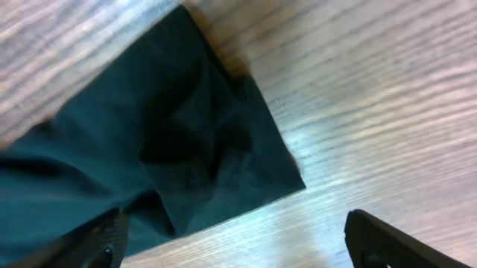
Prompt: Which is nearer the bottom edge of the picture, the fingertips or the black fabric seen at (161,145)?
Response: the fingertips

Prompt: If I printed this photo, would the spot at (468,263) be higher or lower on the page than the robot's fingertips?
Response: lower

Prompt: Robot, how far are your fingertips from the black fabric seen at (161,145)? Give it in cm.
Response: 8.9 cm

